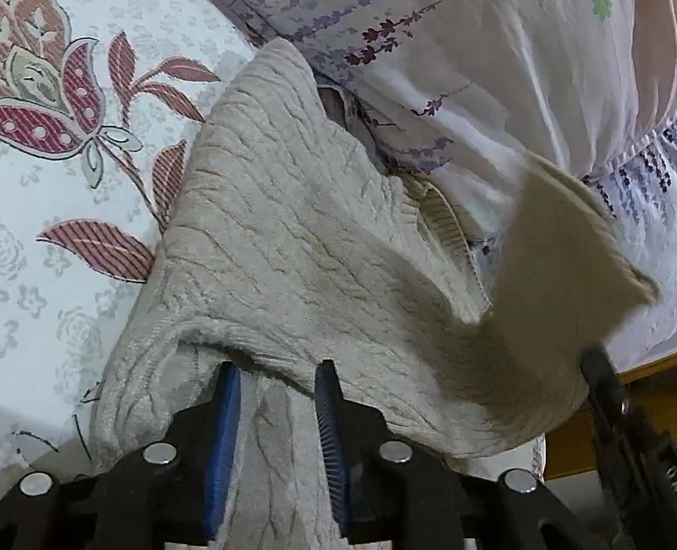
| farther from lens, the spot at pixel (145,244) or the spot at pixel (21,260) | spot at pixel (145,244) |
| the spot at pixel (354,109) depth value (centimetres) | 26 |
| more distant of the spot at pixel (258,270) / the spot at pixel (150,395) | spot at pixel (258,270) |
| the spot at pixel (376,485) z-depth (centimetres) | 7 |
